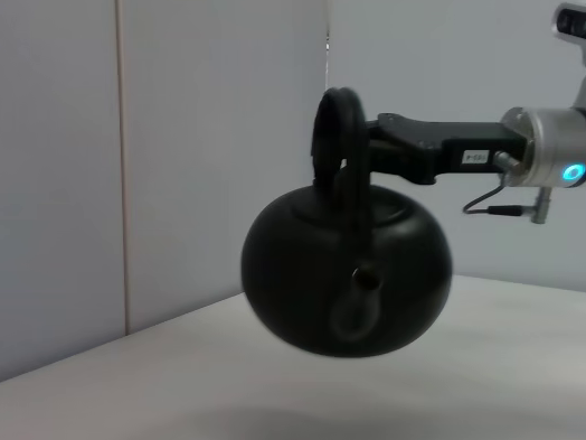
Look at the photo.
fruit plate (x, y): not in the image
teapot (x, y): (347,284)
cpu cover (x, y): not found
